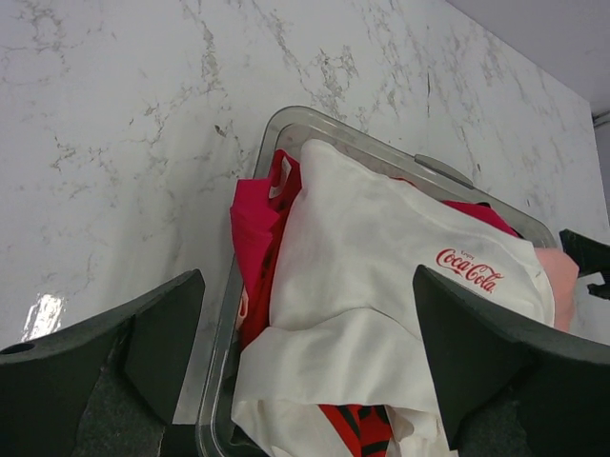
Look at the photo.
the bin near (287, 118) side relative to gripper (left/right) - left
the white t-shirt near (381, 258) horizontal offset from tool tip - right 6 cm
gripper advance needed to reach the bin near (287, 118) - 20 cm
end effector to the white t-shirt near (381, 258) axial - 8 cm
